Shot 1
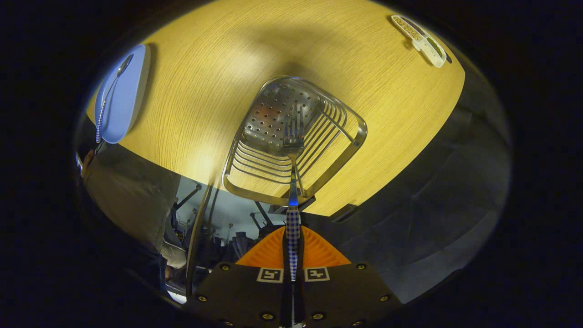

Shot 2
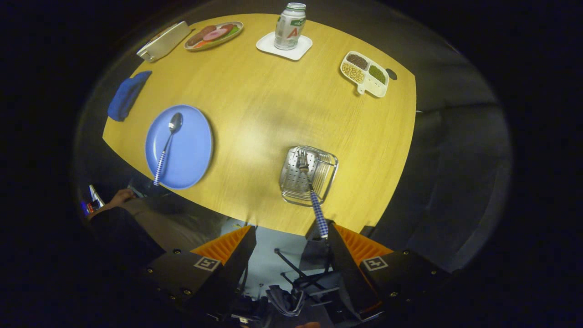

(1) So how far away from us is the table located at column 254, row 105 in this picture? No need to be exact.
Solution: Approximately 288 mm.
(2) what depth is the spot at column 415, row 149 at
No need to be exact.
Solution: Approximately 374 mm.
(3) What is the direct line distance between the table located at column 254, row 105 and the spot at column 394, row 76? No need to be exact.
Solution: Approximately 471 mm.
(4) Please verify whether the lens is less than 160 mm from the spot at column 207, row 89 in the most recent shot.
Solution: No.
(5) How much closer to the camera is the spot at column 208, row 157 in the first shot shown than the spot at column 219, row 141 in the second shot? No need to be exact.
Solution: 93 mm.
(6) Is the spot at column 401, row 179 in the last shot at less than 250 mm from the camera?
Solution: No.
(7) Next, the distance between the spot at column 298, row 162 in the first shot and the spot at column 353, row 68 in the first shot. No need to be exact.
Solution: Approximately 180 mm.
